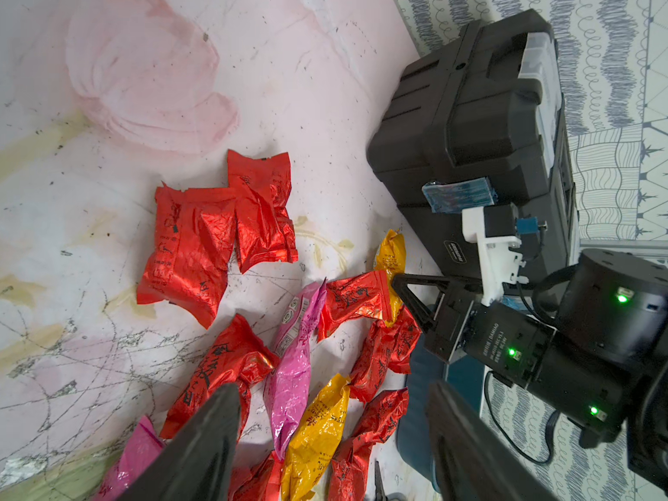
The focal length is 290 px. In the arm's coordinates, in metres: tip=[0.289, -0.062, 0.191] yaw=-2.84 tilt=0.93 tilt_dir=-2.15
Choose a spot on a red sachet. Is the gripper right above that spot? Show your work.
Red sachet: pixel (184, 276)
Spot straight below the gripper: (165, 320)
Gap right in the image ≈ 0.001 m
Gap up in the image ≈ 0.032 m
Image right, in the arm's axes = (cos(yaw), sin(yaw)) = (cos(-2.84), sin(-2.84)) = (-0.955, -0.297)
Image up, in the arm's axes = (-sin(yaw), cos(yaw)) = (0.297, -0.955)
Move = gap right × image right + gap up × image up = 0.001 × (-0.955, -0.297) + 0.032 × (0.297, -0.955) = (0.009, -0.031) m
Target = tip + move = (0.289, -0.062) + (0.009, -0.031) = (0.298, -0.093) m
Length of the move = √(0.009² + (-0.031)²) = 0.032 m
Lined up (within 0.02 m)? 0.032 ≥ 0.02, so no
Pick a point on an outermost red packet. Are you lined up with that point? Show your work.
Outermost red packet: pixel (386, 409)
Spot straight below the gripper: (165, 320)
Gap right in the image ≈ 0.236 m
Gap up in the image ≈ -0.130 m
Image right, in the arm's axes = (cos(yaw), sin(yaw)) = (cos(-2.84), sin(-2.84)) = (-0.955, -0.297)
Image up, in the arm's axes = (-sin(yaw), cos(yaw)) = (0.297, -0.955)
Move = gap right × image right + gap up × image up = 0.236 × (-0.955, -0.297) + (-0.130) × (0.297, -0.955) = (-0.264, 0.054) m
Target = tip + move = (0.289, -0.062) + (-0.264, 0.054) = (0.025, -0.008) m
Length of the move = √((-0.264)² + 0.054²) = 0.269 m
Lined up (within 0.02 m)? 0.269 ≥ 0.02, so no
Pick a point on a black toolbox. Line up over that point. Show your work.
Black toolbox: pixel (464, 126)
Spot straight below the gripper: (165, 320)
Gap right in the image ≈ 0.219 m
Gap up in the image ≈ 0.161 m
Image right, in the arm's axes = (cos(yaw), sin(yaw)) = (cos(-2.84), sin(-2.84)) = (-0.955, -0.297)
Image up, in the arm's axes = (-sin(yaw), cos(yaw)) = (0.297, -0.955)
Move = gap right × image right + gap up × image up = 0.219 × (-0.955, -0.297) + 0.161 × (0.297, -0.955) = (-0.161, -0.219) m
Target = tip + move = (0.289, -0.062) + (-0.161, -0.219) = (0.128, -0.281) m
Length of the move = √((-0.161)² + (-0.219)²) = 0.272 m
Lined up to begin with (within 0.02 m)? 0.272 ≥ 0.02, so no
